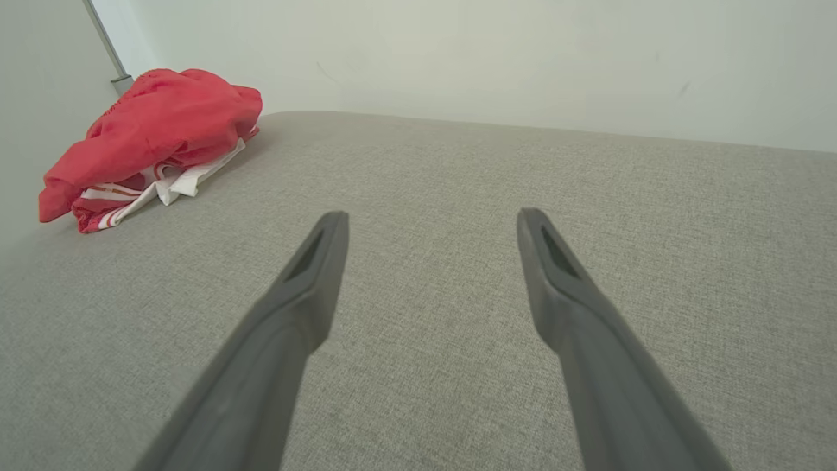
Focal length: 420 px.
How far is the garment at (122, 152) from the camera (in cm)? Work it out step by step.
Actual size ≈ 21.0 cm
Edges: (39, 204), (232, 84)
Apparent size = √((232 − 39)² + (204 − 84)²) = 227 px
Depth = focal length × actual size / apparent size = 420 × 21.0 / 227 = 38.9 cm
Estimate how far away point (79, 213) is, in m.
0.387
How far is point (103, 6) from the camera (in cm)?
92.7
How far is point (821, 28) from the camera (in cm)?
41.6
